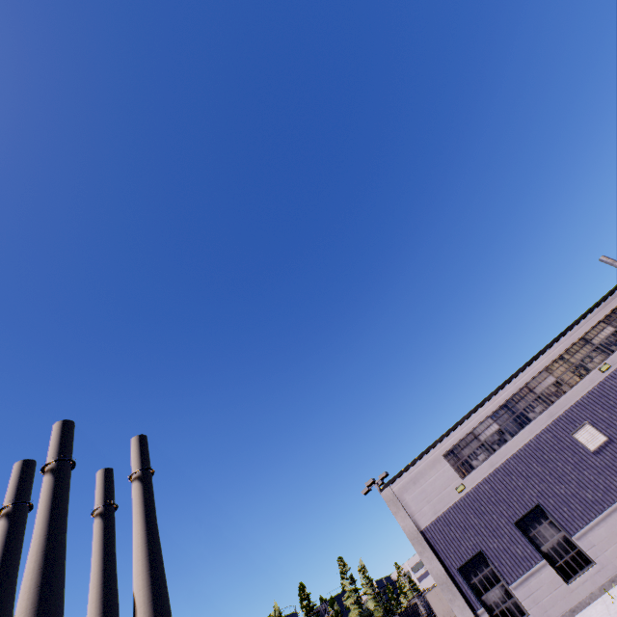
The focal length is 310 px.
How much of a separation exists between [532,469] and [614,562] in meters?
3.81

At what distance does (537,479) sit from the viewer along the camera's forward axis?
14.9 metres

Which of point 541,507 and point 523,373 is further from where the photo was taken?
point 523,373

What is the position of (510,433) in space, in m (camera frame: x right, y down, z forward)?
(10.71, 6.62, 16.36)

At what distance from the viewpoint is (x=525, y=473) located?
1518cm

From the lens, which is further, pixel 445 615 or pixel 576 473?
pixel 445 615

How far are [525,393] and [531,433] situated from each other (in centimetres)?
206

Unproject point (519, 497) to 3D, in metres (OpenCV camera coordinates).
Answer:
(10.17, 9.15, 14.90)

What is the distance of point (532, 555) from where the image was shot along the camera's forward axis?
45.2 feet

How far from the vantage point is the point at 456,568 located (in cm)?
1488

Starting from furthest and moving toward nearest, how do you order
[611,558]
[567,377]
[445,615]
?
1. [445,615]
2. [567,377]
3. [611,558]

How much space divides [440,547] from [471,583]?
5.70 ft

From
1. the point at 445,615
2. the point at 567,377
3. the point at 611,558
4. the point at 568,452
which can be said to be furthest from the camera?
the point at 445,615

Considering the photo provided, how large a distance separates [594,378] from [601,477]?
458cm

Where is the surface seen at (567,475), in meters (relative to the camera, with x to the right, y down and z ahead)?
(12.07, 7.80, 14.38)

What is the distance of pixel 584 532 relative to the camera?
1328cm

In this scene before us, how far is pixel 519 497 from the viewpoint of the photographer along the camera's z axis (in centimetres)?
1490

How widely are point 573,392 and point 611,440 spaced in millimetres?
2363

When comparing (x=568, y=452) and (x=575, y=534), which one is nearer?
(x=575, y=534)

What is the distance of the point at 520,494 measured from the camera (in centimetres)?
1495

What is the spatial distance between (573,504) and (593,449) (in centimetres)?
266

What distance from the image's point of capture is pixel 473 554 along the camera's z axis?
14.8 m

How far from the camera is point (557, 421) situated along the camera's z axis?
50.7ft
